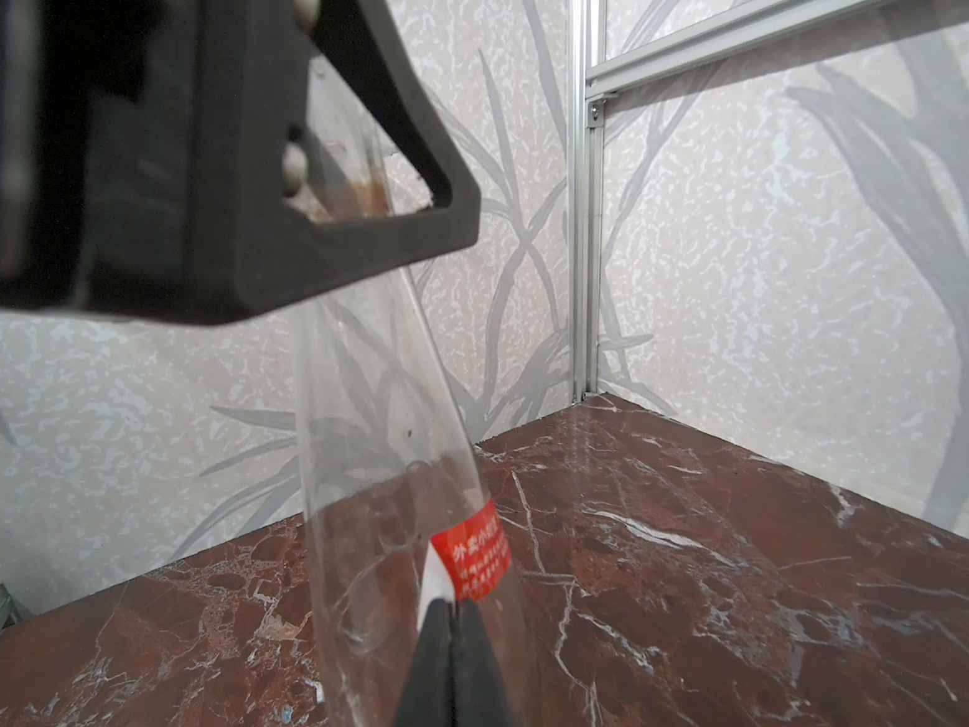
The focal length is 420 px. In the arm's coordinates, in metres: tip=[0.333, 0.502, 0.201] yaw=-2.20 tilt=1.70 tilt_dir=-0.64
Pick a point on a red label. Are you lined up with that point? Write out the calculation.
Red label: at (476, 549)
Where the gripper would land if it went straight down: (452, 616)
Error right in the picture ≈ 0.007 m
Error up in the picture ≈ 0.005 m
Picture right, in the arm's axes = (cos(yaw), sin(yaw)) = (cos(-2.20), sin(-2.20)) = (-0.589, -0.808)
Picture up, in the arm's axes = (-sin(yaw), cos(yaw)) = (0.808, -0.589)
Move = error right × picture right + error up × picture up = 0.007 × (-0.589, -0.808) + 0.005 × (0.808, -0.589) = (0.000, -0.009) m
Goal = tip + move = (0.333, 0.502) + (0.000, -0.009) = (0.333, 0.493) m
Distance to move = √(0.000² + (-0.009)²) = 0.009 m
Lined up (within 0.02 m)? 0.009 < 0.02, so yes
